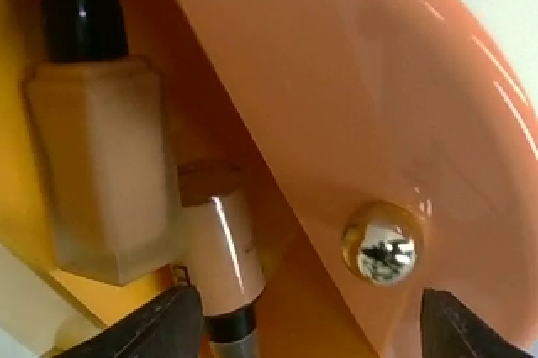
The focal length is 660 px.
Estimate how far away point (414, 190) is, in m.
0.171
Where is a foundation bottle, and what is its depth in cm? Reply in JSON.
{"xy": [222, 269], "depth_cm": 24.8}
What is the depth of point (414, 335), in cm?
23.5
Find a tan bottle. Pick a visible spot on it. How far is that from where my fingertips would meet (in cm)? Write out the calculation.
Where the fingertips would meet: at (308, 301), depth ≈ 14.9 cm
Tan bottle: at (96, 94), depth ≈ 19.3 cm
Ahead = object depth − fingertip depth = 19.3 − 14.9 = 4.4 cm
Right of the fingertips ≈ -6.4 cm
Down from the fingertips ≈ -5.5 cm
Distance = √(ahead² + right² + down²) = √(4.4² + (-6.4)² + (-5.5)²) = 9.5 cm
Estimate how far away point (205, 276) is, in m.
0.248
